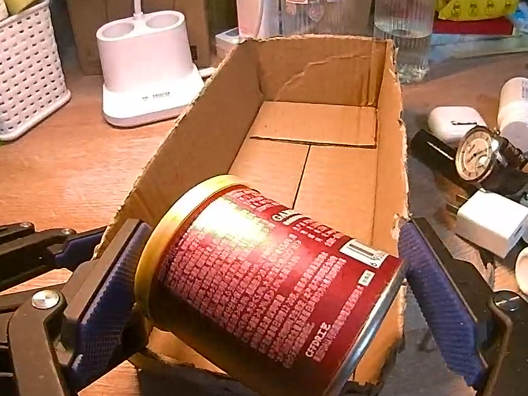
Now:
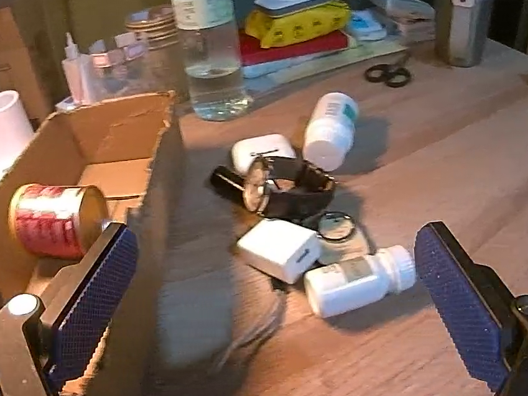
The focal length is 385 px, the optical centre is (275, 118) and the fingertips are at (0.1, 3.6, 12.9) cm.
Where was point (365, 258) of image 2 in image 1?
out of view
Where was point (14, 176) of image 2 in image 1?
[203, 102]
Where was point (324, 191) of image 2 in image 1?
[523, 172]
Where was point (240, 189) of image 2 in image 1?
[447, 157]
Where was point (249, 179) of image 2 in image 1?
[461, 147]
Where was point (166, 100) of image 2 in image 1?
[384, 48]
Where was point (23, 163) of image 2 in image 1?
[212, 89]
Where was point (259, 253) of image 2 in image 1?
[482, 224]
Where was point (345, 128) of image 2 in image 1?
out of view
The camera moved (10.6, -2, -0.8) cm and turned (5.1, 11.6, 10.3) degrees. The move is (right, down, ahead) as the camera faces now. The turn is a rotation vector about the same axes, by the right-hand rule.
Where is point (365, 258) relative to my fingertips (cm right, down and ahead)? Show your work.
Match in image 1: out of view, so can't triangulate
Depth by eye: about 21.3 cm
Right of the camera: about 5.4 cm
Down from the camera: about 8.3 cm
Offset = (right, down, depth) - fingertips = (5.4, 8.3, 21.3) - (0.1, 3.6, 12.9) = (5.3, 4.7, 8.4) cm
Between the fingers? no
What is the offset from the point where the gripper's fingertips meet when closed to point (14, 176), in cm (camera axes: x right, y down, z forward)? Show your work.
Match in image 1: (203, 102)
Lens distortion: too large to triangulate
Depth by eye: about 25.1 cm
Right of the camera: about -20.7 cm
Down from the camera: about 4.6 cm
Offset = (right, down, depth) - fingertips = (-20.7, 4.6, 25.1) - (0.1, 3.6, 12.9) = (-20.8, 1.0, 12.2) cm
Between the fingers? no
